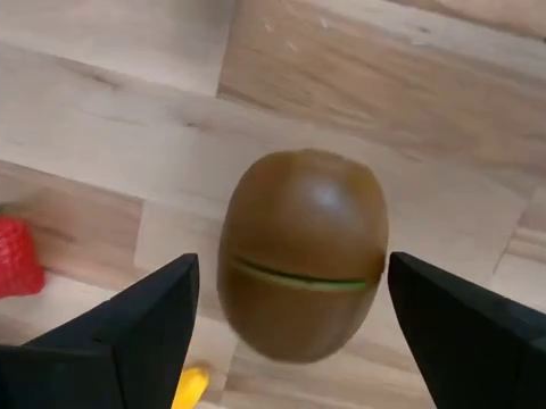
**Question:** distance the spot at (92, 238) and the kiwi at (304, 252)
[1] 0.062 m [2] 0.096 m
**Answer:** [2] 0.096 m

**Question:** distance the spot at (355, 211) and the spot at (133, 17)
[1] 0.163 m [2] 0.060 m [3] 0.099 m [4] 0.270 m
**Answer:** [3] 0.099 m

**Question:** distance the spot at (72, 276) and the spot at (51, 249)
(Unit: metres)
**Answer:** 0.014 m

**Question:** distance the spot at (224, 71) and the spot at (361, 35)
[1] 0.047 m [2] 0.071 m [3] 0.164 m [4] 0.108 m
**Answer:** [1] 0.047 m

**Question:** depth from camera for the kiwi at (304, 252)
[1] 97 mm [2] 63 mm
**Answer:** [1] 97 mm

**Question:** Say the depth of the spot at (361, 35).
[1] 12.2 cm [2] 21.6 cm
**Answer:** [1] 12.2 cm

